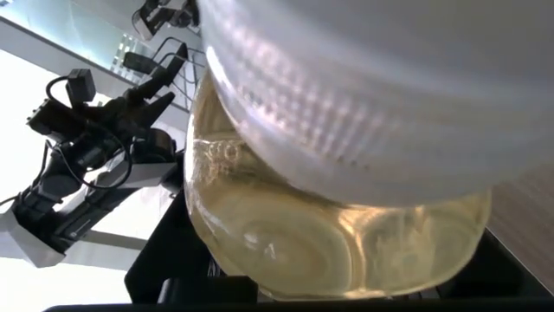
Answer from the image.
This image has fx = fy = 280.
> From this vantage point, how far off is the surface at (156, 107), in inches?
22.0 in
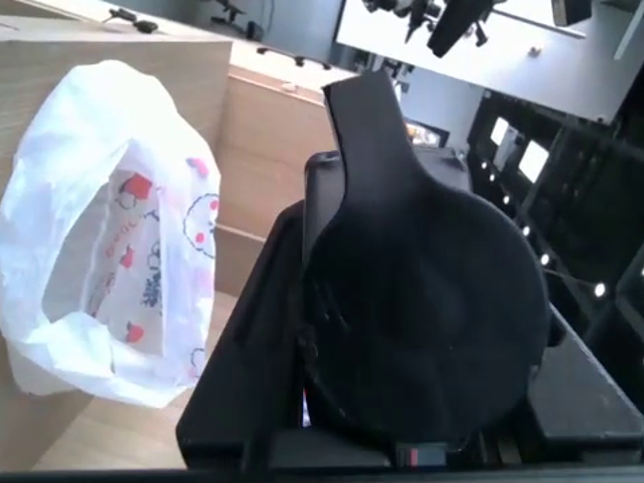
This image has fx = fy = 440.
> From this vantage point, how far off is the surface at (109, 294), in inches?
20.3 in
